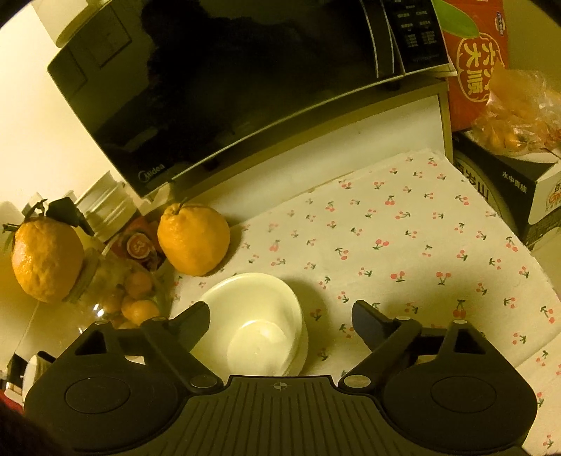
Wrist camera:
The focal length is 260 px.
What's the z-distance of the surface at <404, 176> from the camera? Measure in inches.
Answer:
Looks like 12in.
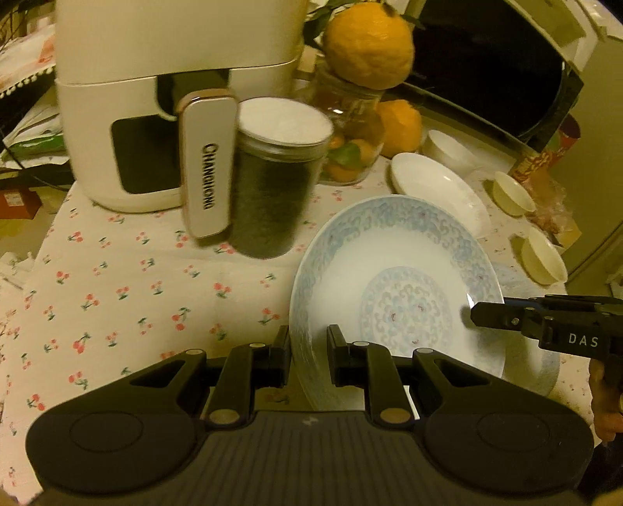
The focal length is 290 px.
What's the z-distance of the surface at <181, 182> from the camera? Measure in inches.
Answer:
Looks like 7in.
